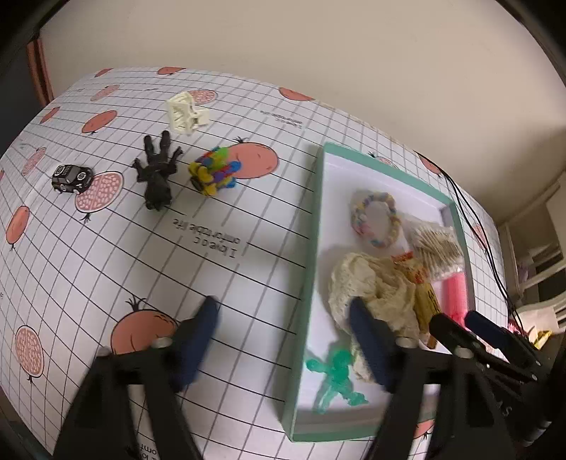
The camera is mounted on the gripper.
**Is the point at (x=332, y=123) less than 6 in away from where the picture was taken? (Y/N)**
N

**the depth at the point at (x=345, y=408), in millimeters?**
The point at (x=345, y=408) appears at a camera distance of 142 mm.

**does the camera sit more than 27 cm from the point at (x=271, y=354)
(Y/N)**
N

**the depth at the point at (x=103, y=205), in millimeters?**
Along the camera's viewing axis, the point at (x=103, y=205) is 172 mm out.

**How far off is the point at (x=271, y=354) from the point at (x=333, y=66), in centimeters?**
Taking depth into account, the point at (x=333, y=66) and the point at (x=271, y=354) are 46.6 cm apart.

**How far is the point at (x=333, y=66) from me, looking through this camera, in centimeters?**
The estimated depth of the point at (x=333, y=66) from the camera is 30.7 cm.

